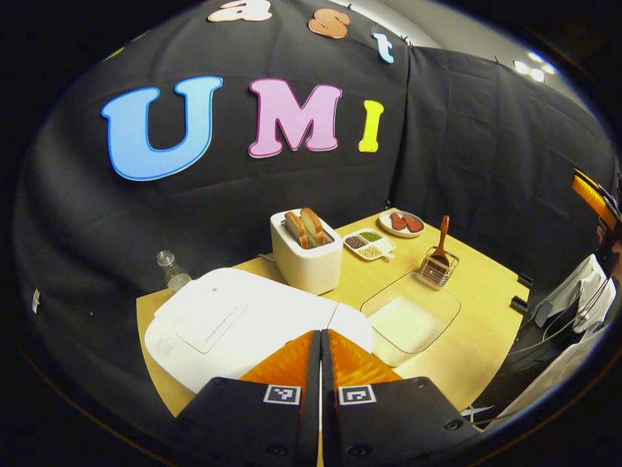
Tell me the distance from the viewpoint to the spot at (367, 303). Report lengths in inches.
19.5 in.
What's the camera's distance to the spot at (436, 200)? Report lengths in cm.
112.1 cm.
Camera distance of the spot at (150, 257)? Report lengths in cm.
49.0 cm.
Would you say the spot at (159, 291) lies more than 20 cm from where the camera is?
Yep.
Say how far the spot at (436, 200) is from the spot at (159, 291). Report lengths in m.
1.485 m.
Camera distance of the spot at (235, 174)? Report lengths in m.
0.563 m.
